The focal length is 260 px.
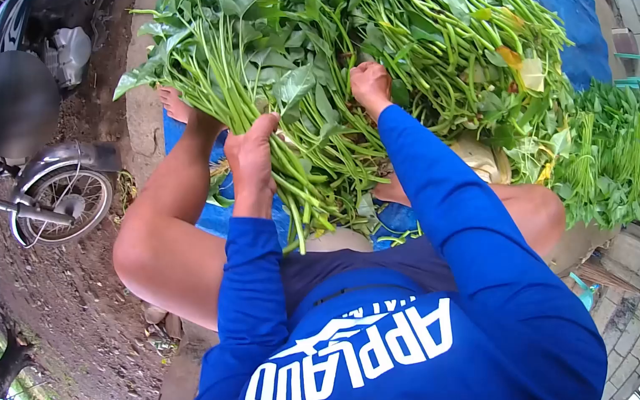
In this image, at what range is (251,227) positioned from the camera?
0.340m

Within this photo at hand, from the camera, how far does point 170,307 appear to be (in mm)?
304

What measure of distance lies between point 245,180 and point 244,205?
0.034m

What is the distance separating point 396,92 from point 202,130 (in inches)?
18.70

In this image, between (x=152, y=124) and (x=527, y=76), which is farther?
(x=152, y=124)

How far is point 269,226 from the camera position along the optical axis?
0.367 meters

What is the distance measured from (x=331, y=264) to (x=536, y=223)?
385 millimetres

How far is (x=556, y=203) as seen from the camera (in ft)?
0.956

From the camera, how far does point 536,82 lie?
32.9 centimetres

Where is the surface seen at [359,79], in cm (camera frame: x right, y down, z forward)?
(7.5, -23.9, 46.8)

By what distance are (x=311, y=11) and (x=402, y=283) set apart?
0.580 meters

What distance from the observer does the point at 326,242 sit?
0.679 meters

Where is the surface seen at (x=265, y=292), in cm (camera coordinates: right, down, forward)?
(-7.6, 12.6, 33.3)

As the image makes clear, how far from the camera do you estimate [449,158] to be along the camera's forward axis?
1.037 feet

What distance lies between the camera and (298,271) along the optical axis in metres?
0.440

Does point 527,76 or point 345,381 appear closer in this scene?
point 345,381

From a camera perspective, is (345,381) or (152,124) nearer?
(345,381)

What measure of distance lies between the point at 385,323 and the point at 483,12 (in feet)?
1.839

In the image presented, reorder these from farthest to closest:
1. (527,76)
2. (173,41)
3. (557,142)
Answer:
(557,142)
(527,76)
(173,41)

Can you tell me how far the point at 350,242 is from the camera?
0.708m

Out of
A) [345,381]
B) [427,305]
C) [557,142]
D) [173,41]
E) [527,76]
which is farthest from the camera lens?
[557,142]

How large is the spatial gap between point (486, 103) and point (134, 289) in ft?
2.356

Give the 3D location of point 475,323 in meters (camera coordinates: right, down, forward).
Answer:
(0.134, 0.110, 0.178)
